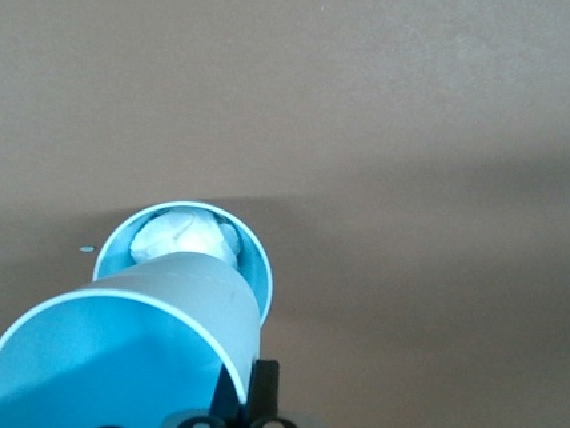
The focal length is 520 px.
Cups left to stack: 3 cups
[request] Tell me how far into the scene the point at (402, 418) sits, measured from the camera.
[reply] 33.9 centimetres
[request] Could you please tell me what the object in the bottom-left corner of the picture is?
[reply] It is a light-blue cup.
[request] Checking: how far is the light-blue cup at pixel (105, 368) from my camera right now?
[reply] 17.5 centimetres
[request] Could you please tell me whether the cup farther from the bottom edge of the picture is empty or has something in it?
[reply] It has something white and crumpled-looking in it.
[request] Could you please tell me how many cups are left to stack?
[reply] There are 3 cups left to stack.
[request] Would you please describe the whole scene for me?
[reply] Two light-blue cups are seen from above over a plain brownish surface, with one partly overlapping the other. The farther cup has something white and crumpled-looking inside, and black gripper parts are visible at the bottom edge. A soft shadow falls across the surface.
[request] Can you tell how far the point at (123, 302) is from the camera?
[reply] 19.0 centimetres
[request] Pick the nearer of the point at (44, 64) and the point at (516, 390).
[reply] the point at (44, 64)
